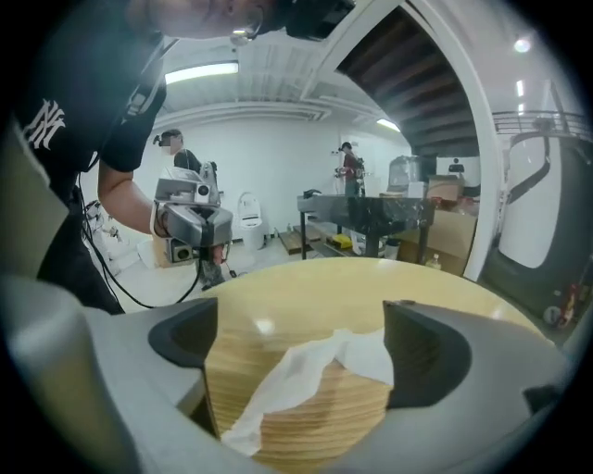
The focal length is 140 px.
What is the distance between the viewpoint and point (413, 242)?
815mm

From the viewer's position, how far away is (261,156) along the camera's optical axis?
8.325ft

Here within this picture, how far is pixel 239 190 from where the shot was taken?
101.44 inches

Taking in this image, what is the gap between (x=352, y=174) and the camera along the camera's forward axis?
245.1 cm

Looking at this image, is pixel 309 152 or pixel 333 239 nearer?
pixel 333 239

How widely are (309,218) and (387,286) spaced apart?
295.3cm

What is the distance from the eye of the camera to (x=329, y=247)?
134.6 cm

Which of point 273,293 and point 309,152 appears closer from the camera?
point 273,293

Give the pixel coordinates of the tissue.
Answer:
(306, 370)

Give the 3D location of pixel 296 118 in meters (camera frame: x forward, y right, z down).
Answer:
(2.492, 0.019, -2.513)

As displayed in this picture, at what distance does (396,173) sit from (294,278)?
2161 millimetres

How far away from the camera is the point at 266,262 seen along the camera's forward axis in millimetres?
1900

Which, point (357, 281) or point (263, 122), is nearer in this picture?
point (357, 281)

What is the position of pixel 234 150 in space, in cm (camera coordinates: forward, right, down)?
(236.5, -119.9, -167.2)

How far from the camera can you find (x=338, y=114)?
2661 millimetres

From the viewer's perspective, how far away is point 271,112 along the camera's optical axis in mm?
2186

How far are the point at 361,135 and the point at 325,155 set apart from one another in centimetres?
125.8

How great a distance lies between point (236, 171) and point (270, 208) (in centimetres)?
100.0
